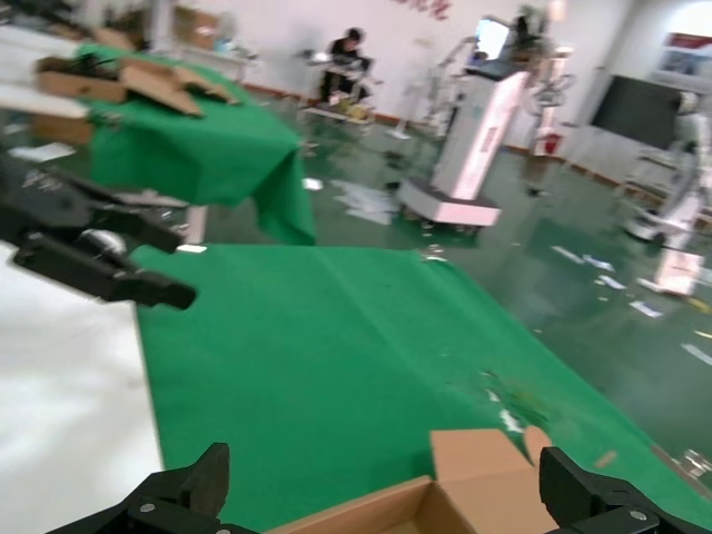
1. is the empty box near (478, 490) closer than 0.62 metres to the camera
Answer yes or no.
Yes.
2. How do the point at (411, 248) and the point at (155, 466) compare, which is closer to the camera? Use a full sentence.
Out of the point at (411, 248) and the point at (155, 466), closest to the camera is the point at (155, 466).
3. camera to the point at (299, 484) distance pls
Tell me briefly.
The point at (299, 484) sits 0.38 metres from the camera.
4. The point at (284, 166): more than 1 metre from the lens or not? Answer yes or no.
Yes.
